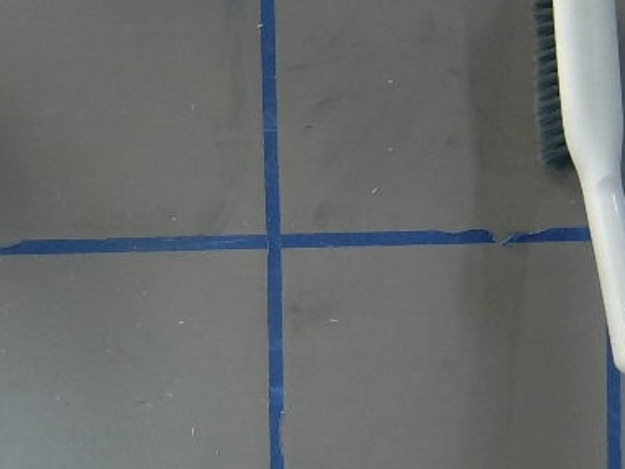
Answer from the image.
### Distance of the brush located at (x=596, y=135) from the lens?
Close to 483 mm.

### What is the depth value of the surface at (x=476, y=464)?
About 535 mm.

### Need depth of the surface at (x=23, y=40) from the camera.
The camera is 512 mm from the surface at (x=23, y=40).

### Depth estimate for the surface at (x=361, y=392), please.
About 528 mm from the camera.

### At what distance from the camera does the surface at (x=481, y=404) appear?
Around 536 mm.

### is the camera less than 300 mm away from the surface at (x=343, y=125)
No

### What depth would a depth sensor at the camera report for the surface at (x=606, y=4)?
I'd say 489 mm.

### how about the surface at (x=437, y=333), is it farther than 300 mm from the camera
Yes

